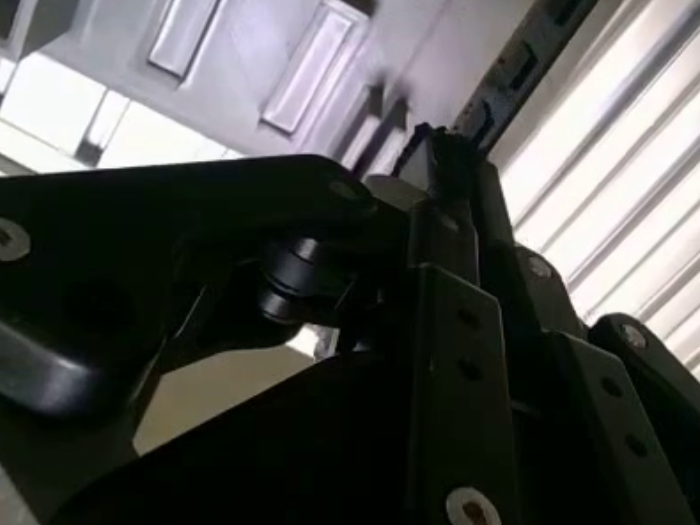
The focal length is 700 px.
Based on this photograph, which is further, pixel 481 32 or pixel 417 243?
pixel 481 32

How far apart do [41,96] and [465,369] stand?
0.788 feet

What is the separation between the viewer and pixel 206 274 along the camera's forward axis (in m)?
0.094

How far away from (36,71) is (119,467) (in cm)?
23.7

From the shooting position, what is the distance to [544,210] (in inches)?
11.12

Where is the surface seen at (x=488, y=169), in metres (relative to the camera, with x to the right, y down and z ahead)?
(0.030, -0.020, 0.150)

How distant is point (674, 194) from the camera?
27.4 centimetres

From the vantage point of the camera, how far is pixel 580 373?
3.50 inches

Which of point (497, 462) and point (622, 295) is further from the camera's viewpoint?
point (622, 295)

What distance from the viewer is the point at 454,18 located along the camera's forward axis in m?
0.234

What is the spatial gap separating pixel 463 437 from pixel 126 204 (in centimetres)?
4.8

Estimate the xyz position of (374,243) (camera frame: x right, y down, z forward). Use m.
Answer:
(0.004, -0.003, 0.109)

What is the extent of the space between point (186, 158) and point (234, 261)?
0.195 metres

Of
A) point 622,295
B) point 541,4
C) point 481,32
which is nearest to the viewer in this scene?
point 541,4

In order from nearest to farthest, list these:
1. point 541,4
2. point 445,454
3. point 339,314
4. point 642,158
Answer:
point 445,454
point 339,314
point 541,4
point 642,158

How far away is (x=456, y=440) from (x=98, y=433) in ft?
0.116

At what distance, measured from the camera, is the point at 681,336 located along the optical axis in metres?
0.313

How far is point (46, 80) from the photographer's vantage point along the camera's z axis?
26.7 centimetres

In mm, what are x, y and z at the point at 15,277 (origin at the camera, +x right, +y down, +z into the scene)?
(-33, 1, 73)

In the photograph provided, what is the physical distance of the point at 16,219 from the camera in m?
0.079

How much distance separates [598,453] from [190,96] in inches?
8.45

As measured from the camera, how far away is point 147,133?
0.909 feet

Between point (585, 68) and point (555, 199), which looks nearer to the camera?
point (585, 68)
